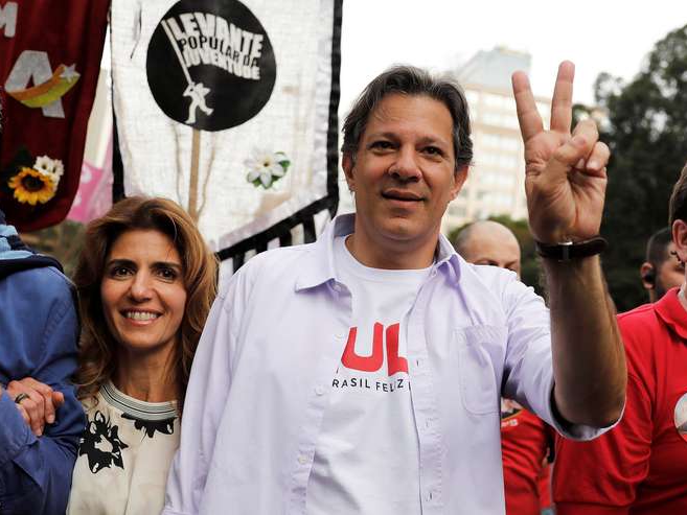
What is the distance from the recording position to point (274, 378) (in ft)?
7.09

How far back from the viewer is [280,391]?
7.04 ft

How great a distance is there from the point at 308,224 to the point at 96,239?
3.76 ft

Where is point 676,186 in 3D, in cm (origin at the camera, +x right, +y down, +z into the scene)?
(111, -24, 293)

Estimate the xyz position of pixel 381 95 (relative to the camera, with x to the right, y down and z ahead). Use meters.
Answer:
(0.10, -0.44, 2.40)

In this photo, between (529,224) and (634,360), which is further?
(634,360)

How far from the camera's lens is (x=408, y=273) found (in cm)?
230

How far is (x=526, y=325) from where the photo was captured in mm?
2191

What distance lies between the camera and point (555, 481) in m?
2.60

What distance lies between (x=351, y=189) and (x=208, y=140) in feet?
4.82

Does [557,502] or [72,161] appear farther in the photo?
[72,161]

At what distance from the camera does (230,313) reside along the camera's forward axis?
7.69 ft

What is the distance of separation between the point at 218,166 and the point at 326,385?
73.9 inches

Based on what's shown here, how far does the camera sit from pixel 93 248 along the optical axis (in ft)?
9.41

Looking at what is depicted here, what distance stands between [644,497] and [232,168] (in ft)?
7.05

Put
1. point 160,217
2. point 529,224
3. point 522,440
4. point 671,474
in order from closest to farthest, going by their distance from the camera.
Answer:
point 529,224, point 671,474, point 160,217, point 522,440

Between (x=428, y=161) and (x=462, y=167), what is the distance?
22 cm

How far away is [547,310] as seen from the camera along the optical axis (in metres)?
2.26

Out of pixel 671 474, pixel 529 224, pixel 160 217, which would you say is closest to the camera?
pixel 529 224

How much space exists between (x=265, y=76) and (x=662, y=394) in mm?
2154

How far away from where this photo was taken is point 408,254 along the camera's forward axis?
2.31 metres

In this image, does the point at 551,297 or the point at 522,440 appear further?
the point at 522,440

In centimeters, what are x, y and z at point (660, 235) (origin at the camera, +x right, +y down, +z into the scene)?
(198, -14, 548)
